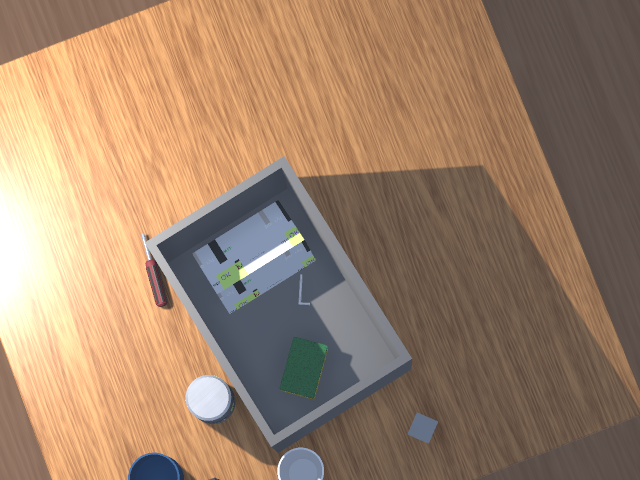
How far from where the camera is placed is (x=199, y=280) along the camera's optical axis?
4.030 m

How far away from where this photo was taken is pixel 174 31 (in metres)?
4.089

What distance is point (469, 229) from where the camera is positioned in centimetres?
402.9

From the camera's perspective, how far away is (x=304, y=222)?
4037mm

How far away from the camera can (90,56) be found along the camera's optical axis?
4088 millimetres

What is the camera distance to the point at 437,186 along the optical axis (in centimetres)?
404.0

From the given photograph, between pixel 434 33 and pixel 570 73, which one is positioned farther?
pixel 570 73

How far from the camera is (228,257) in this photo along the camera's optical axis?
3953 millimetres

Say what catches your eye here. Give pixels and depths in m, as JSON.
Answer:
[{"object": "cube", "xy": [422, 428], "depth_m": 3.951}, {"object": "box", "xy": [254, 256], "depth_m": 3.939}]

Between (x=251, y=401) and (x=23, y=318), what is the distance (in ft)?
1.566

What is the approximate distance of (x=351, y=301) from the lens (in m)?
4.017

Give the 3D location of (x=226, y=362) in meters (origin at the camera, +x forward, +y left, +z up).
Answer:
(3.792, 0.147, -0.192)

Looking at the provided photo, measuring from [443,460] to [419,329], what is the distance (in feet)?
0.722

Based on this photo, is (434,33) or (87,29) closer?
(434,33)

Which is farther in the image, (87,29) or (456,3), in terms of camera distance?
(87,29)

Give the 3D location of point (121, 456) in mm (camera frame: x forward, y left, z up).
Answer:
(3998, 328, -358)

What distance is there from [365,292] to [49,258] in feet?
1.907

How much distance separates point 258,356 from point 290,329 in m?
0.069
